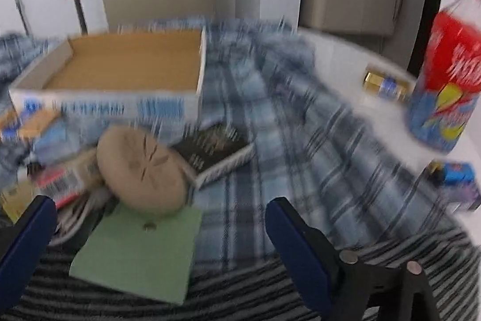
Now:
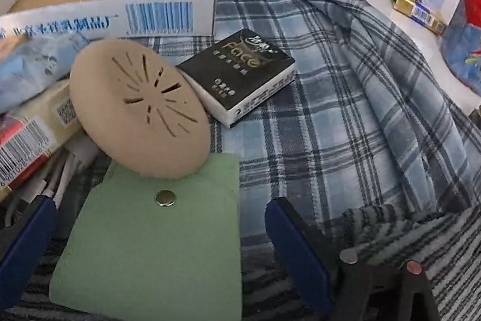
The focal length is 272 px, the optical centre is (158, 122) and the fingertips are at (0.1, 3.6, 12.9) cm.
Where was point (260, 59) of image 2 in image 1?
[224, 145]
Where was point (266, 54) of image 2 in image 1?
[229, 142]
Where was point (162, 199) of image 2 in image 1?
[147, 229]
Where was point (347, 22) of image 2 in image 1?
[303, 111]
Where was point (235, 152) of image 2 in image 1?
[201, 206]
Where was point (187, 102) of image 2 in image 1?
[171, 172]
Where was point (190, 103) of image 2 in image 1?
[172, 172]
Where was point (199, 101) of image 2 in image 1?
[179, 170]
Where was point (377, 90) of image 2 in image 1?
[320, 162]
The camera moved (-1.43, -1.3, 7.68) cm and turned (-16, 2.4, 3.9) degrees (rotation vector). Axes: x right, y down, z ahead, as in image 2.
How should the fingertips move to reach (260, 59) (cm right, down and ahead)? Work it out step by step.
Same point in image 1: (224, 145)
Lens distortion: too large to triangulate
Depth ≈ 15.5 cm
Right of the camera ≈ 6.2 cm
Down from the camera ≈ -3.9 cm
Offset = (right, down, depth) − fingertips = (6.2, -3.9, 15.5) − (0.1, 3.6, 12.9) = (6.1, -7.5, 2.6) cm
Would the fingertips close on that exact spot? no
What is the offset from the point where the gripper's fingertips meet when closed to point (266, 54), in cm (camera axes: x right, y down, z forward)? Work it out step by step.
Same point in image 1: (229, 142)
Lens distortion: too large to triangulate
Depth ≈ 15.7 cm
Right of the camera ≈ 6.7 cm
Down from the camera ≈ -4.3 cm
Offset = (right, down, depth) − fingertips = (6.7, -4.3, 15.7) − (0.1, 3.6, 12.9) = (6.6, -7.9, 2.8) cm
Would the fingertips close on that exact spot? no
